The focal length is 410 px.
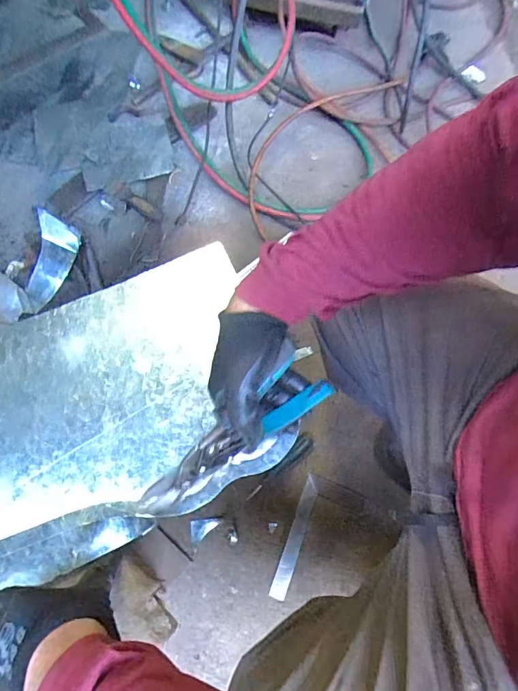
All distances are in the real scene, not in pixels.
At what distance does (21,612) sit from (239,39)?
128.4 cm

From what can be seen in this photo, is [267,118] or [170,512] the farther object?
[267,118]

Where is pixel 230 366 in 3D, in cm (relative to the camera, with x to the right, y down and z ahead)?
(-2.6, 1.9, 35.8)

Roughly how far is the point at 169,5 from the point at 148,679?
1433 millimetres

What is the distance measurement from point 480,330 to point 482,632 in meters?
0.287

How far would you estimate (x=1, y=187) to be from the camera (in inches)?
36.56

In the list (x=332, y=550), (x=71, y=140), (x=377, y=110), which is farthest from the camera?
(x=377, y=110)

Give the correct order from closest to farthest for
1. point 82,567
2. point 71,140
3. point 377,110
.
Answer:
1. point 82,567
2. point 71,140
3. point 377,110

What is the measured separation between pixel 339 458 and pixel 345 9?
1099mm

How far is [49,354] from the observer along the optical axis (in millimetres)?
508

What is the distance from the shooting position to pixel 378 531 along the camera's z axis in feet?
2.387

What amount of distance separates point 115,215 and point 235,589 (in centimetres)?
80.0

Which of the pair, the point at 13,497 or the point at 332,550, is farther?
the point at 332,550

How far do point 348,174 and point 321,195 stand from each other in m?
0.096

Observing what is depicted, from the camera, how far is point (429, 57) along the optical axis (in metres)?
1.191

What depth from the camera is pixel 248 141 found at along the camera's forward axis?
40.36 inches

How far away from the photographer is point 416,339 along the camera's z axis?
1.516ft

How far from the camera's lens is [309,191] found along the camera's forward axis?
99.4 cm

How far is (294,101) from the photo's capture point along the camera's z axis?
106.8 centimetres

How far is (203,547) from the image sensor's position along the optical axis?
0.698 meters

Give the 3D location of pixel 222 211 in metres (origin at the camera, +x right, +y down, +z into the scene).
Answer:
(-0.085, -0.314, 0.951)

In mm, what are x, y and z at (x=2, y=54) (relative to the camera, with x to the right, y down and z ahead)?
(-677, -769, 1072)

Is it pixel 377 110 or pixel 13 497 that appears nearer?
pixel 13 497
